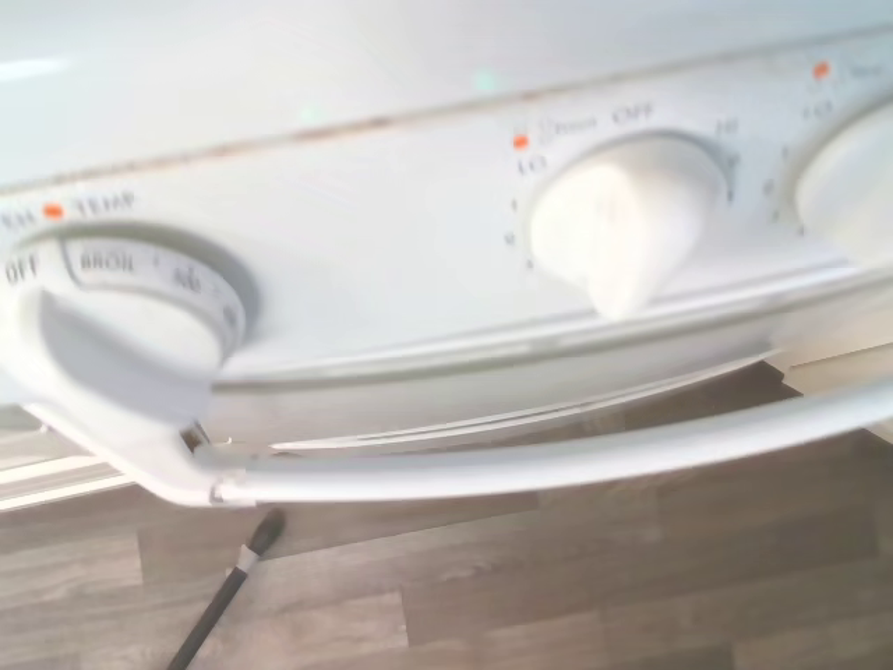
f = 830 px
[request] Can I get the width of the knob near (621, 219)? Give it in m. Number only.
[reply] 0.036
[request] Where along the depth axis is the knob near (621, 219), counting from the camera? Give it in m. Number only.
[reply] 0.200
